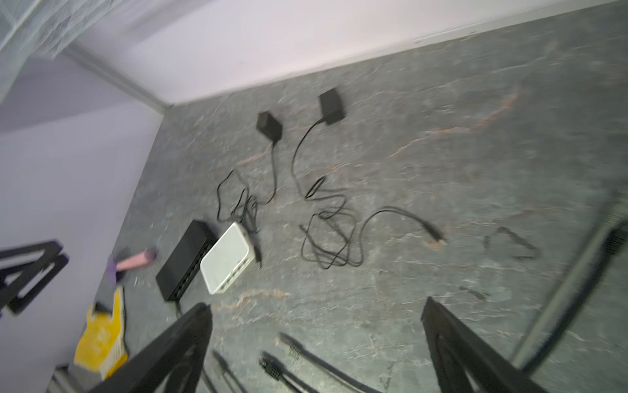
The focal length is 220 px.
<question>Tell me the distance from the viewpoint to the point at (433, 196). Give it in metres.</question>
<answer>~0.294 m</answer>
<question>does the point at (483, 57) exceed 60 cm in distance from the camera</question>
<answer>No</answer>
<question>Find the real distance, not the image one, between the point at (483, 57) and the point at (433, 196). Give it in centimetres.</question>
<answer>~21.0 cm</answer>
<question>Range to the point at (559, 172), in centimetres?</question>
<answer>~24.6 cm</answer>
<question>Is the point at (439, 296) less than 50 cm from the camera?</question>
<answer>Yes</answer>
